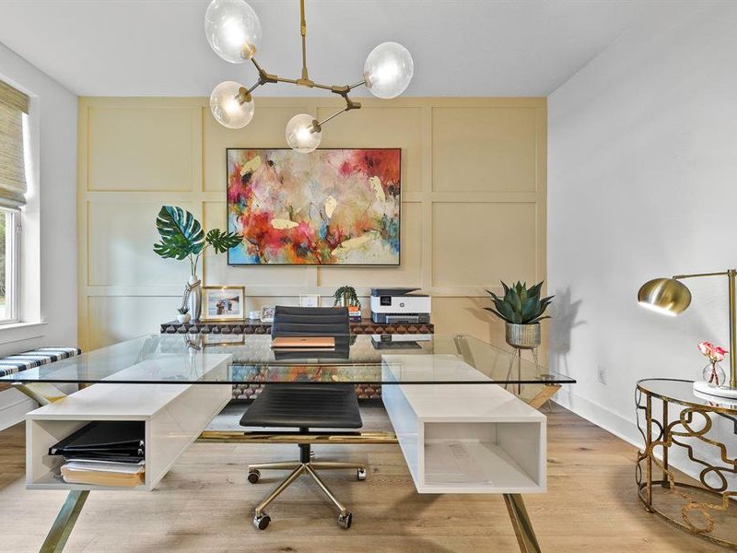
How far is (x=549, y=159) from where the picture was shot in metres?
3.45

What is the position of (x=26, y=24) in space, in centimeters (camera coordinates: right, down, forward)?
(-231, -170, 238)

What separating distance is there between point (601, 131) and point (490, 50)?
1.05m

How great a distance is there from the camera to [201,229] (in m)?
3.18

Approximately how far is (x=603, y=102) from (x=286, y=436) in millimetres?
3191

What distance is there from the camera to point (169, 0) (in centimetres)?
219

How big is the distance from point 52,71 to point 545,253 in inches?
181

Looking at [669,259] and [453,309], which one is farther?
[453,309]

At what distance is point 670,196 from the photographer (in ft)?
7.40

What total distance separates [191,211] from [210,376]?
8.37 feet

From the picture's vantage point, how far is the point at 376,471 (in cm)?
208

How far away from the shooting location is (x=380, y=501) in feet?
5.93

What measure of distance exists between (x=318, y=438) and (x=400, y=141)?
9.01 ft

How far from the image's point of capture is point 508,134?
137 inches

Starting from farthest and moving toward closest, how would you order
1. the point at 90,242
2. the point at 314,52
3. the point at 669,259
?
the point at 90,242 → the point at 314,52 → the point at 669,259

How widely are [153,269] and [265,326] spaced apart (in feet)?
4.44

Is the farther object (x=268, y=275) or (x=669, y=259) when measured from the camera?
(x=268, y=275)

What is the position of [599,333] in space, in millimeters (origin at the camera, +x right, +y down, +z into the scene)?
(1783, 438, 2826)

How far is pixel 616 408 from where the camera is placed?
2.64 m

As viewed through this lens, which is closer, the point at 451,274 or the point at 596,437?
the point at 596,437

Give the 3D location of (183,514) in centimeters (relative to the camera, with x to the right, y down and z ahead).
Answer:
(-88, 113, 169)

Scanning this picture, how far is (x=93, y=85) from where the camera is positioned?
3.13 metres

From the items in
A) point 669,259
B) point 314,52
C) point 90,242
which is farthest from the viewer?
point 90,242
